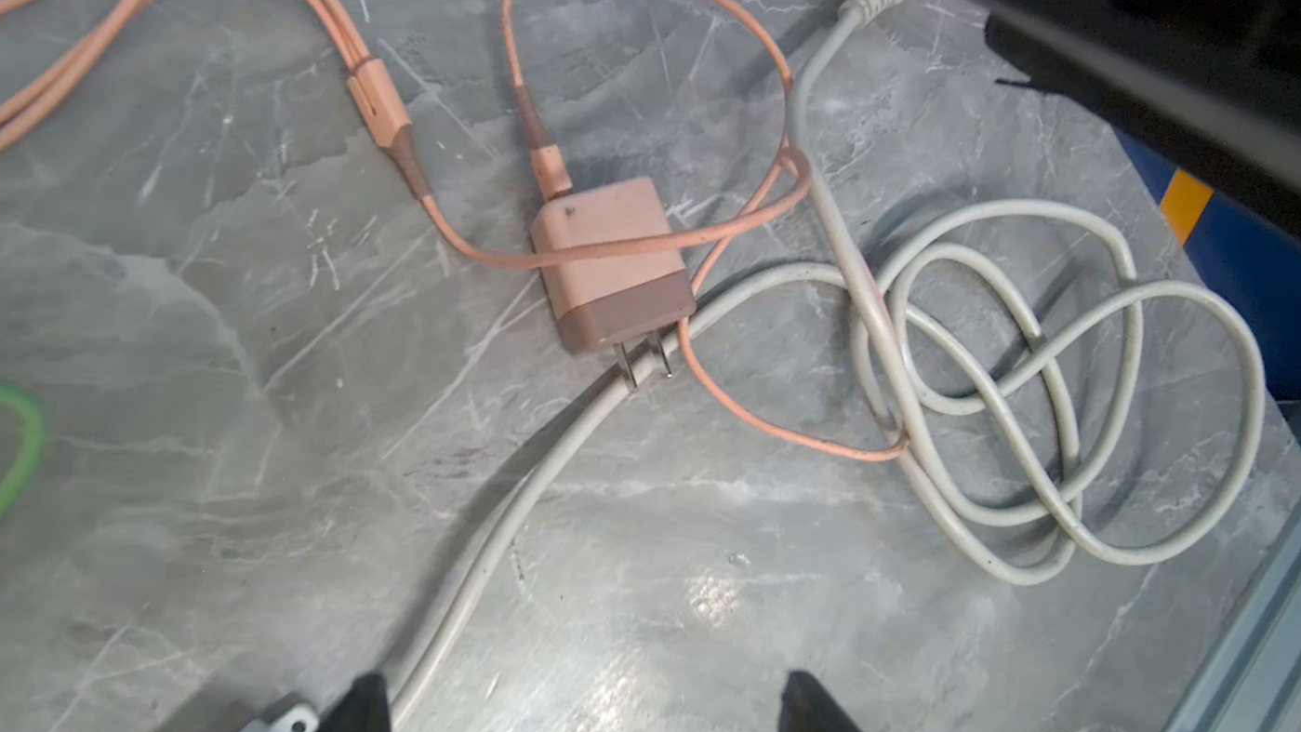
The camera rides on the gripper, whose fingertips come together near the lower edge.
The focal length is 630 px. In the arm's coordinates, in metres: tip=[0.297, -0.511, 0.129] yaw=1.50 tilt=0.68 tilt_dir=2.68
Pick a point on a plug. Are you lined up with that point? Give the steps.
Plug: at (619, 299)
Spot straight below the gripper: (481, 585)
Error right in the picture ≈ 0.038 m
Error up in the picture ≈ 0.081 m
Picture right, in the arm's axes = (cos(yaw), sin(yaw)) = (cos(1.50), sin(1.50)) = (0.071, 0.997)
Picture up, in the arm's axes = (-sin(yaw), cos(yaw)) = (-0.997, 0.071)
Move = error right · picture right + error up · picture up = 0.038 · (0.071, 0.997) + 0.081 · (-0.997, 0.071) = (-0.078, 0.044) m
Goal = tip + move = (0.297, -0.511) + (-0.078, 0.044) = (0.219, -0.467) m
Distance to move = √((-0.078)² + 0.044²) = 0.090 m
Lined up (within 0.02 m)? 0.090 ≥ 0.02, so no
